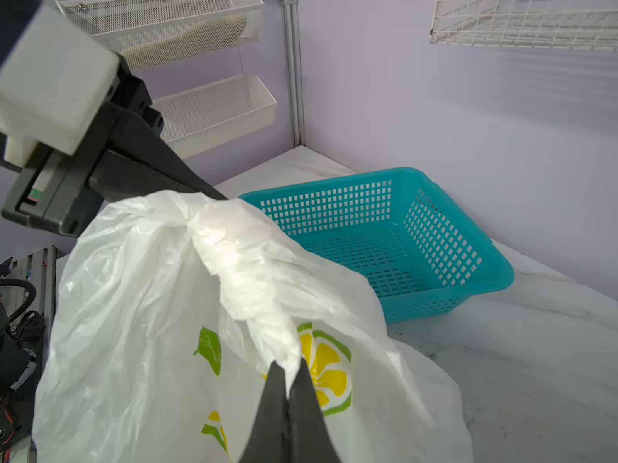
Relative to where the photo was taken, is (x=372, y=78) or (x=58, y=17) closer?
(x=58, y=17)

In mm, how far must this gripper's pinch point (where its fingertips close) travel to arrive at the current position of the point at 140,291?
74

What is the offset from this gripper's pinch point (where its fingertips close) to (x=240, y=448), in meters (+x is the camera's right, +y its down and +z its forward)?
(-0.029, 0.064, 0.049)

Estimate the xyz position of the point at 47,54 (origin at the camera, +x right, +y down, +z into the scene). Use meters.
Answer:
(-0.074, -0.047, 0.065)

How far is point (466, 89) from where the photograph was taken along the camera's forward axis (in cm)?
45.6

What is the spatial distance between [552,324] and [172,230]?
500 millimetres

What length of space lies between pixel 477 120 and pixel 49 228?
566 mm

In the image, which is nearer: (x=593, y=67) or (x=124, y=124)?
(x=124, y=124)

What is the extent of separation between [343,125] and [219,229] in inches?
26.18

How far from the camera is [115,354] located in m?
0.114

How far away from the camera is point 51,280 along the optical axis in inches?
19.29

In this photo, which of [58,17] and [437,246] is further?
[437,246]

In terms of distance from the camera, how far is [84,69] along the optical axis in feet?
0.239

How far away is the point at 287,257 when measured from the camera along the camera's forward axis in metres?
0.107

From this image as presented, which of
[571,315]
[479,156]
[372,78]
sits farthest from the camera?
[372,78]

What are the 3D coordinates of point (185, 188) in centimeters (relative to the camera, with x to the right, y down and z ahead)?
(-7.7, -2.5, 15.5)

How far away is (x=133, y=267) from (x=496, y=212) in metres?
0.576

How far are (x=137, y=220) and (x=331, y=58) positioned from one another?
2.190 feet

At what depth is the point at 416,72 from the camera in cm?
50.3

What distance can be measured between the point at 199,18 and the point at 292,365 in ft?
1.786

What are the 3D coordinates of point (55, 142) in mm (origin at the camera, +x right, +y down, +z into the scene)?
(-87, -28, 80)

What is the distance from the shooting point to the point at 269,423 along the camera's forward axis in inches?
2.58

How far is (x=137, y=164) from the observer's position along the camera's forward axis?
13.9 centimetres

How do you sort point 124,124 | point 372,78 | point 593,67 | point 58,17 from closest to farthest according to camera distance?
point 58,17 → point 124,124 → point 593,67 → point 372,78

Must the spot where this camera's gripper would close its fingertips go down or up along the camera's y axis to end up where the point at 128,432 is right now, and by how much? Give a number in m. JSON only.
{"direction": "down", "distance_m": 0.039}

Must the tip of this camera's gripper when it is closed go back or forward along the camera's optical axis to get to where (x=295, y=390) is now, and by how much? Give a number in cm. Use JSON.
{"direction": "back", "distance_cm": 1.9}

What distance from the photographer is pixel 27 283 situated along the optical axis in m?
0.401
